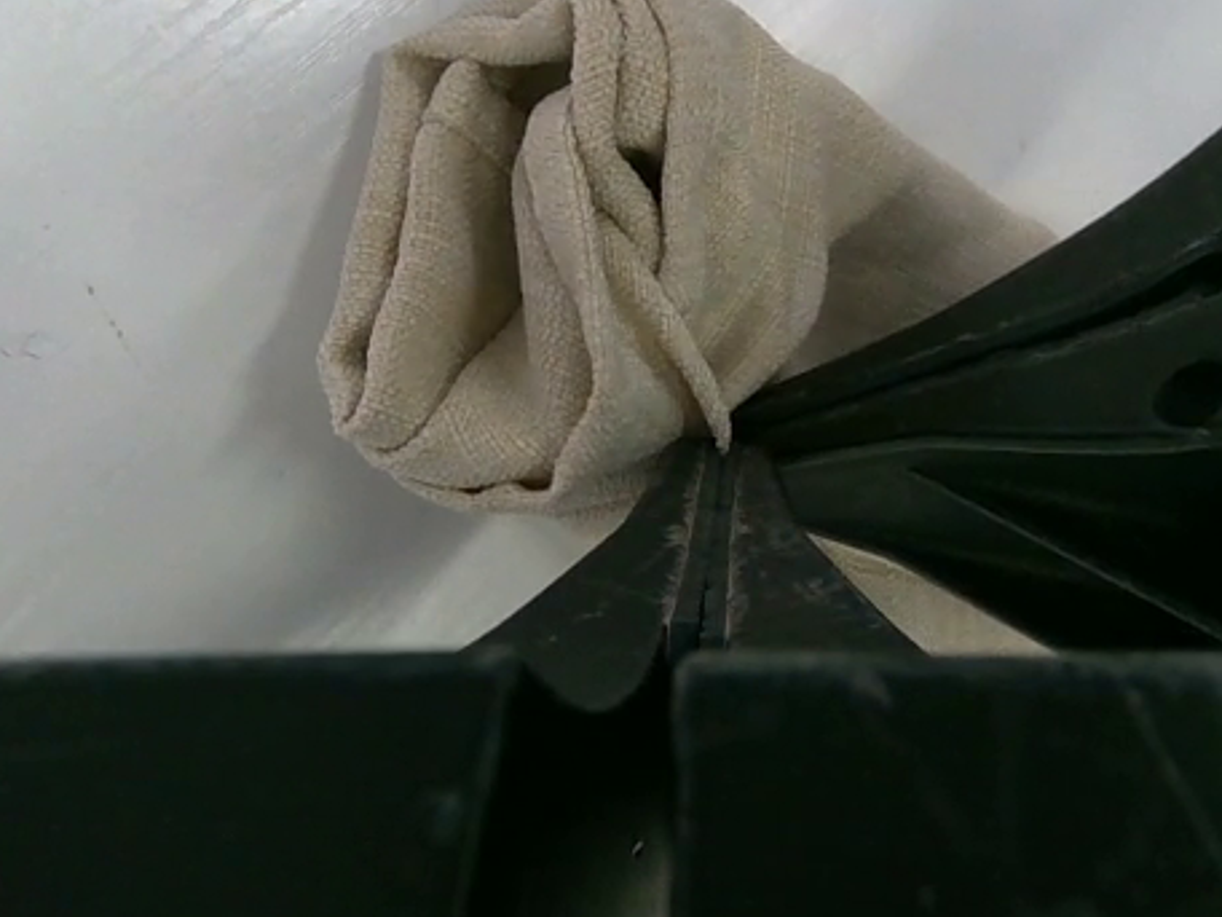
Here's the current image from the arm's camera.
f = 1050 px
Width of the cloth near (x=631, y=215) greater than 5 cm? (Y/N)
Y
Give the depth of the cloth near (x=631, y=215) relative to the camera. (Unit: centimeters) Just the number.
13.3
